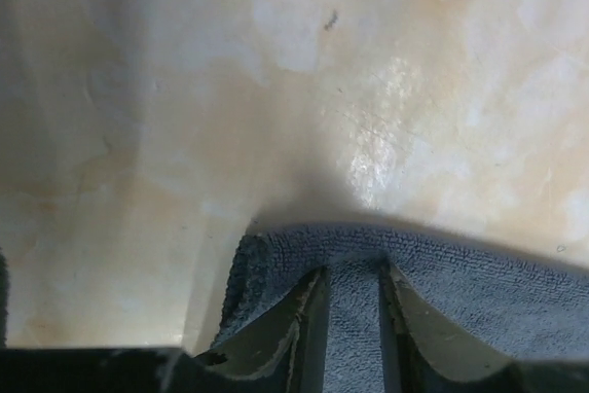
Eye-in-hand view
Estimate how much forward motion is left before the fingertips draw even with the slate towel near <545, 313>. In cm, please. A rough figure will do. Format: JSON
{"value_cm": 1}

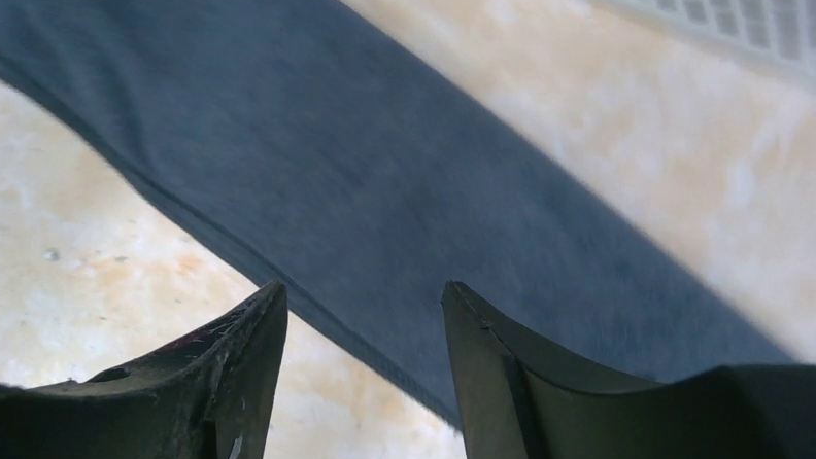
Estimate how much forward motion is left before the fingertips draw even with the slate towel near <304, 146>. In cm, please. A rough figure will do. Format: JSON
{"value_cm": 11}

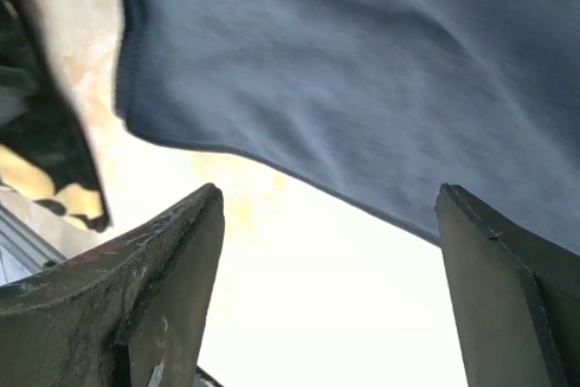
Estimate how much forward motion is left before the fingertips draw even with the slate towel near <511, 37>. In cm, please. A rough figure will do. Format: JSON
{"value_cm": 7}

